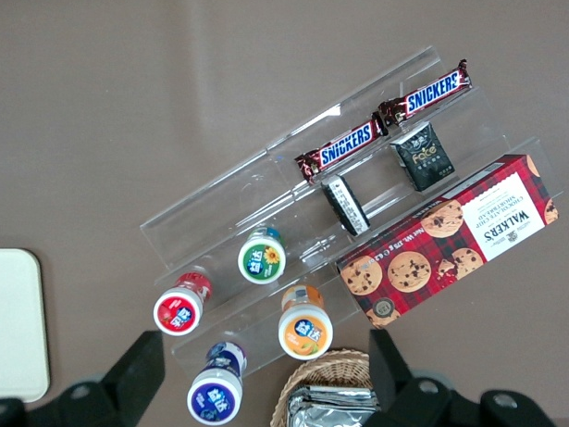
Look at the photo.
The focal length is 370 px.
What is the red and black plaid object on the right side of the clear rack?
It is a box of Walkers cookies.
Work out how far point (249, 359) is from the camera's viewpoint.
about 528 millimeters
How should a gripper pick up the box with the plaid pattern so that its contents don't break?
Grip its narrow sides gently
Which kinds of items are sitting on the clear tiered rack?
Snickers bars, small bottles, dark packets, cookie box
